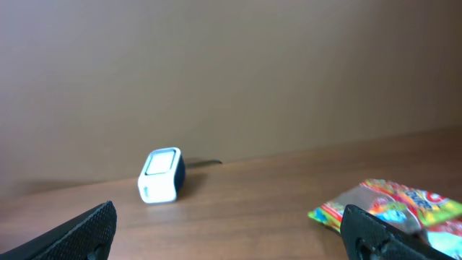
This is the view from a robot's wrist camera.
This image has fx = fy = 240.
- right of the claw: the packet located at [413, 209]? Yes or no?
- yes
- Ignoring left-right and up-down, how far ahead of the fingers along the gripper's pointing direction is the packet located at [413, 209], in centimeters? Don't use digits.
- sixteen centimetres
